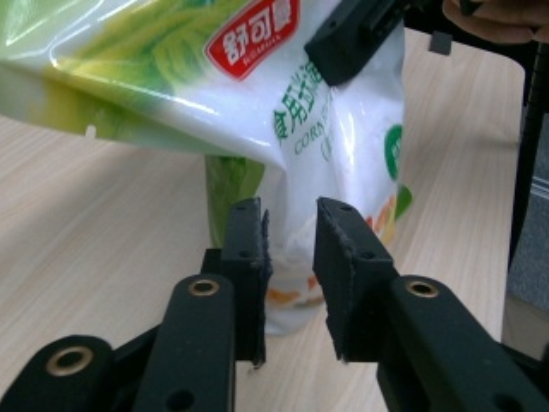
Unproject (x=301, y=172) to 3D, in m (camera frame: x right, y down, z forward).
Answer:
(0.009, -0.012, 0.131)

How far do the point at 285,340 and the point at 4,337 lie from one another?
0.13m

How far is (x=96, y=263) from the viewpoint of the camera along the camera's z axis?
19.1 centimetres

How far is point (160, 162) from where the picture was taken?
242 millimetres

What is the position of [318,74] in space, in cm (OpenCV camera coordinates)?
(1.6, -4.8, 13.8)

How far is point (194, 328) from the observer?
57 millimetres

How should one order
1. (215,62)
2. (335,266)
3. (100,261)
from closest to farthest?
(335,266) < (215,62) < (100,261)

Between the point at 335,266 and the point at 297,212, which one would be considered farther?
the point at 297,212

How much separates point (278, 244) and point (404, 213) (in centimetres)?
12.8

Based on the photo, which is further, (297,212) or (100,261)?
(100,261)

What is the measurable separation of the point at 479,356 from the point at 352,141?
0.11 m

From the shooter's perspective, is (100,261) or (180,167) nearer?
(100,261)

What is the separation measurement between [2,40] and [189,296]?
75mm

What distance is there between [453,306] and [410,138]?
23.9 centimetres

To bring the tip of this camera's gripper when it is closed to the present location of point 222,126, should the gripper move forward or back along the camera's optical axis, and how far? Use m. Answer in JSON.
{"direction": "back", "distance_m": 0.020}

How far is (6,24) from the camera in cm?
8.3

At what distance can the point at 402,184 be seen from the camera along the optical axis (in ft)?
0.82

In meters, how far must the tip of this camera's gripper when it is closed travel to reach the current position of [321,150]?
0.04

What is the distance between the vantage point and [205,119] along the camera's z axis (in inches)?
4.24

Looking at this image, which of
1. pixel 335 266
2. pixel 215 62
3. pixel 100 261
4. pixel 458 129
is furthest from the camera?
pixel 458 129

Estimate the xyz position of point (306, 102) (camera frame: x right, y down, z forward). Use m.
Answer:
(0.011, -0.037, 0.132)

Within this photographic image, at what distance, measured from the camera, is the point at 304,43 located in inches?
5.20

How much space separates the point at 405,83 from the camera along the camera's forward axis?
1.100 ft

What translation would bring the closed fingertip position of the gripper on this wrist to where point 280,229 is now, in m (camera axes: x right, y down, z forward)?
(-0.002, 0.000, 0.013)

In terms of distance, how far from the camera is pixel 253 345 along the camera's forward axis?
0.253 ft

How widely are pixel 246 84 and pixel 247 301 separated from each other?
73mm

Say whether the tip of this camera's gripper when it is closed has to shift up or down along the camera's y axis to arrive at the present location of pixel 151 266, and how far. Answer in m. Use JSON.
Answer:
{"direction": "down", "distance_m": 0.025}
